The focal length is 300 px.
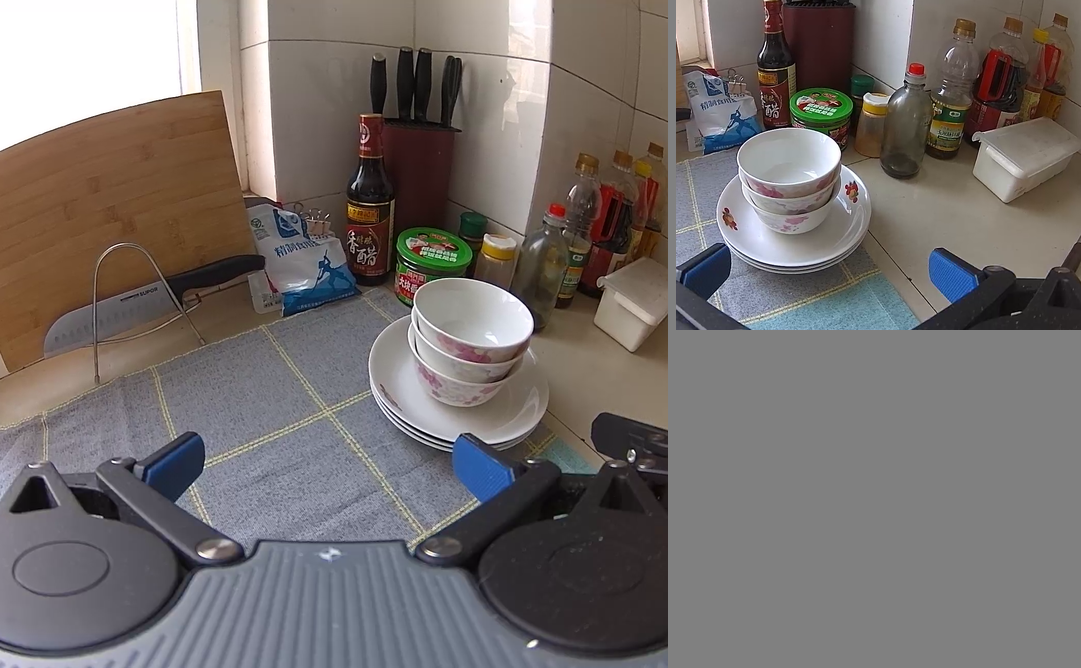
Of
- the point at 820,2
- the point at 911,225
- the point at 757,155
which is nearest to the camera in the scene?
the point at 757,155

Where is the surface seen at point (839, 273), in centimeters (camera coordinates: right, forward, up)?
(-4.2, 33.0, -12.1)

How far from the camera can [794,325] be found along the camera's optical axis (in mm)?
271

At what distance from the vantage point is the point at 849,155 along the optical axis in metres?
0.517

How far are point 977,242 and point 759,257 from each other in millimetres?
279

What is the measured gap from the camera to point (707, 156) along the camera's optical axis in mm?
466

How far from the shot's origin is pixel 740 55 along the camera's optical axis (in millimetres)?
533

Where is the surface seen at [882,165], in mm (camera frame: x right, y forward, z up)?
(7, 494, 0)

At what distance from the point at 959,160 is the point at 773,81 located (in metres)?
0.354

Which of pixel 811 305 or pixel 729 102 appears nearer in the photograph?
pixel 811 305

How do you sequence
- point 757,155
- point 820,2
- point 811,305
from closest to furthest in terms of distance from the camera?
point 811,305 < point 757,155 < point 820,2

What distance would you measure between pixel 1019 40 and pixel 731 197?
0.528 metres

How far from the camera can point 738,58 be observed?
0.534m

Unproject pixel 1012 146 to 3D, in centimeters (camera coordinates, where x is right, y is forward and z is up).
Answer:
(21.4, 45.8, 2.9)

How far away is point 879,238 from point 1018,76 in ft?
1.225

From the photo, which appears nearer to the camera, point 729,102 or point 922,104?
point 922,104

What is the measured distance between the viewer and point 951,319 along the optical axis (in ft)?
0.218

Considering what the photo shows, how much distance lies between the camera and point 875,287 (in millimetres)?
319

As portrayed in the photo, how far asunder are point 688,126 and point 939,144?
17.72 inches

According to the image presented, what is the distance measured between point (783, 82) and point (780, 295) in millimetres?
347

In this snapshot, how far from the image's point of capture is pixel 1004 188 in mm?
453

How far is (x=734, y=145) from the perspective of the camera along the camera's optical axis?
0.491 meters

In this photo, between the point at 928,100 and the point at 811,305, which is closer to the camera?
the point at 811,305
